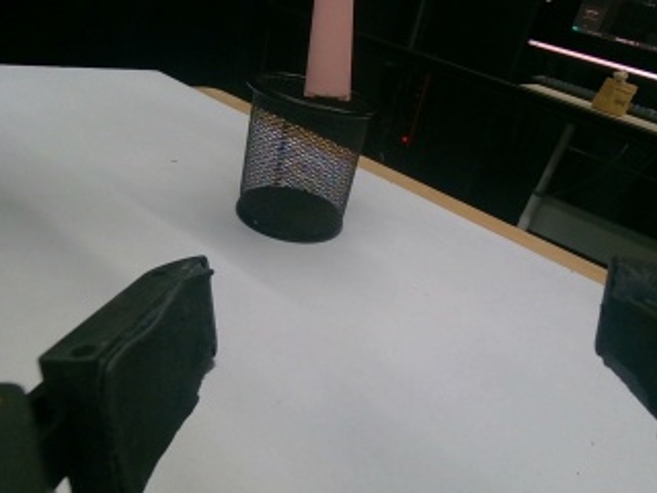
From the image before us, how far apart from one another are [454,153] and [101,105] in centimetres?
151.3

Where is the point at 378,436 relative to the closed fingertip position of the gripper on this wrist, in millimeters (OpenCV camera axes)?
(3, 76, 82)

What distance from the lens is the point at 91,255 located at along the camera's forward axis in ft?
0.85

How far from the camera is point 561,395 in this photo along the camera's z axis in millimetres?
239

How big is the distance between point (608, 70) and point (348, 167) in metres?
1.46

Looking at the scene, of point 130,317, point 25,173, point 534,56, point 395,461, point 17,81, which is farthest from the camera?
point 534,56

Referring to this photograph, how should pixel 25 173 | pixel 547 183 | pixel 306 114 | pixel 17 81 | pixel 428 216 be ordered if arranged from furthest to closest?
pixel 547 183 > pixel 17 81 > pixel 428 216 > pixel 25 173 > pixel 306 114

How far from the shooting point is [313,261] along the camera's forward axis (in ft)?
1.00

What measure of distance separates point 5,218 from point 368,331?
0.719ft

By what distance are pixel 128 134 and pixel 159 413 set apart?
40.8 cm

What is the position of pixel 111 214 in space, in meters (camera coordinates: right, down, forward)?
(-0.140, -0.021, 0.303)

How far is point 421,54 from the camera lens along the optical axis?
1.16 m

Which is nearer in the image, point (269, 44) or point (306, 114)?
point (306, 114)

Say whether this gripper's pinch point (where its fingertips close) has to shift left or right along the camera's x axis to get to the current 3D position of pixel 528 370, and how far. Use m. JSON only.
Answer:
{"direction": "right", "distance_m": 0.099}

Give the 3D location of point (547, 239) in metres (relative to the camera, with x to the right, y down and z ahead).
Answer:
(0.845, -0.028, 1.651)

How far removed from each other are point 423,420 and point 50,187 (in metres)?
0.28

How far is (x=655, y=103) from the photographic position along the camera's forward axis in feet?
4.27

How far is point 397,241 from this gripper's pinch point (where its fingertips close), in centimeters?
25.5

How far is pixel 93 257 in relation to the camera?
0.26 m

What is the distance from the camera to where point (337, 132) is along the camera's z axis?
0.29 meters

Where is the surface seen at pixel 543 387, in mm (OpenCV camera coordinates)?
(122, 80, 243)

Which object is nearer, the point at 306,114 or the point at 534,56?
the point at 306,114

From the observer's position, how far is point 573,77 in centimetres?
140.6

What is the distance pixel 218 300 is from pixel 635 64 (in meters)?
1.58

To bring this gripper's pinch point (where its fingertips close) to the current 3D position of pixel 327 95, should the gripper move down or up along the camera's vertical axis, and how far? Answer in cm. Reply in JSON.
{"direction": "up", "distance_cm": 10.9}

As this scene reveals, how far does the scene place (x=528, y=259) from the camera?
1.269 ft

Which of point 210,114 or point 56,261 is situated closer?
point 56,261
